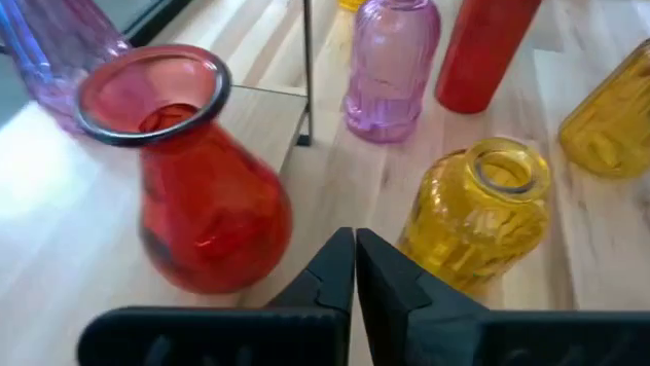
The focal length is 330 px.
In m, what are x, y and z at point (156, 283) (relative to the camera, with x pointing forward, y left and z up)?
(0.165, 0.084, -0.050)

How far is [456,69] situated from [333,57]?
0.130 m

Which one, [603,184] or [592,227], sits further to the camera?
[603,184]

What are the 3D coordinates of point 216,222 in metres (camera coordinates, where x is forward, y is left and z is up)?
(0.118, 0.038, -0.014)

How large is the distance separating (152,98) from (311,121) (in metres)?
0.170

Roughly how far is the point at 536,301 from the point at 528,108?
0.185 m

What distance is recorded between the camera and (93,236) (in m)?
0.180

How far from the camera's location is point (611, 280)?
20.9 centimetres

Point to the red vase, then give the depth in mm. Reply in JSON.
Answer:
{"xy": [202, 203], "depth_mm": 113}

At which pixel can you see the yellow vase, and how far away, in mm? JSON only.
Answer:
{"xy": [479, 207], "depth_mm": 139}

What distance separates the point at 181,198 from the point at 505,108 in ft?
0.979

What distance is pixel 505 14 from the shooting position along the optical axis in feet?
0.751

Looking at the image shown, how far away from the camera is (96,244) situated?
17.7 centimetres

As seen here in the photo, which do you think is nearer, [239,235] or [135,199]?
[239,235]

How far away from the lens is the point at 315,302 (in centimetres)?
6.0

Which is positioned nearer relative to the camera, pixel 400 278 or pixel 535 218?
pixel 400 278

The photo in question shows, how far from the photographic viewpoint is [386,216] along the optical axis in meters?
0.238

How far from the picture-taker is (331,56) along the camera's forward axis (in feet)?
1.157

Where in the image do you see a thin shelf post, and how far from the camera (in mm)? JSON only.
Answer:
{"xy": [308, 68], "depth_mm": 221}

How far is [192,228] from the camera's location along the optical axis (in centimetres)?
11.6
